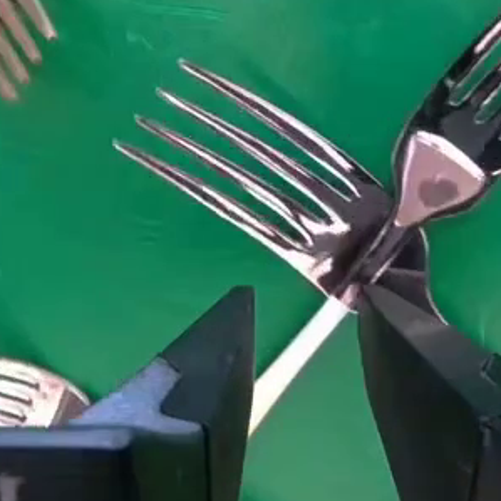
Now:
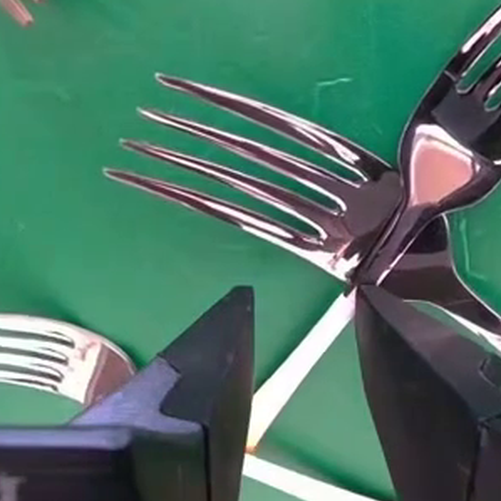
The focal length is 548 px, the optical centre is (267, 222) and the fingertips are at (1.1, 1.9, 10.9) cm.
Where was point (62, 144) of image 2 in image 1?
[44, 196]
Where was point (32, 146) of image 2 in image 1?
[15, 197]
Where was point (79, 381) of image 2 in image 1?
[42, 419]
